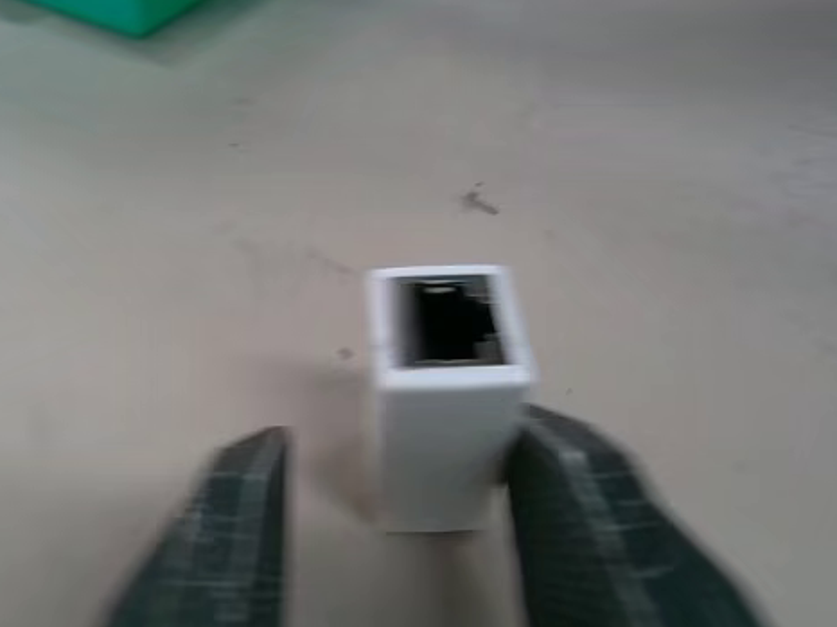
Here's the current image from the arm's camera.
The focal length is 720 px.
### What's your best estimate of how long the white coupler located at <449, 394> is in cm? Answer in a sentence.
The estimated length of the white coupler located at <449, 394> is 3.7 cm.

